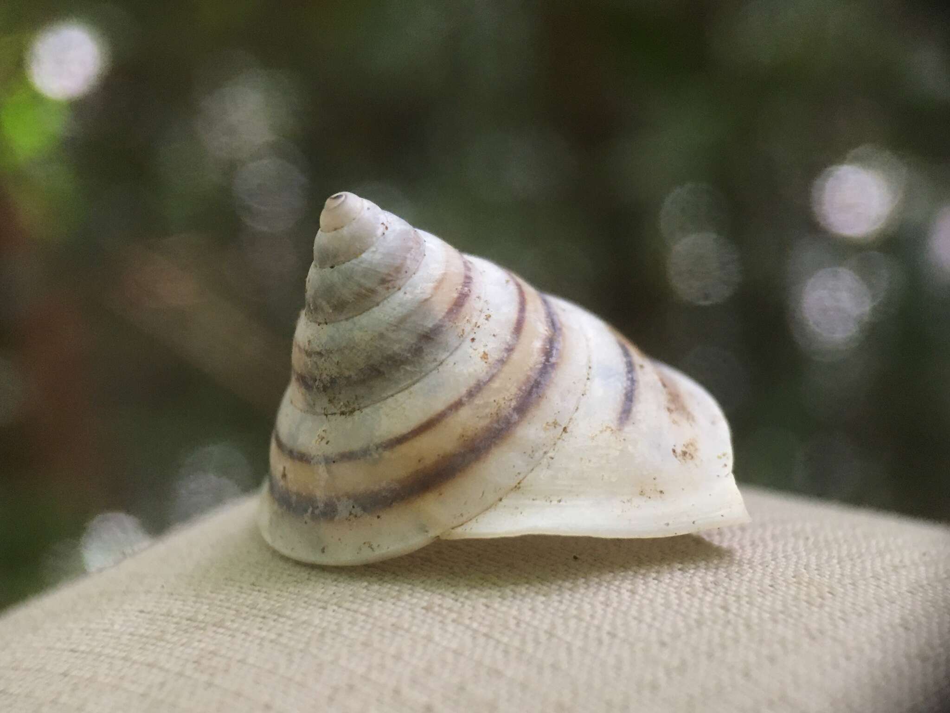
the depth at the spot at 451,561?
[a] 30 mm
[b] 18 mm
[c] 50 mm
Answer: [c]
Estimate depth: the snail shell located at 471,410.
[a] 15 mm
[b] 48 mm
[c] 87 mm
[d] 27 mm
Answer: [b]
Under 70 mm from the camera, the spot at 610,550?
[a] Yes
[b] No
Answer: [a]
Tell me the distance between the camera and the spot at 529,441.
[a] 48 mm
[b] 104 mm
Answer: [a]
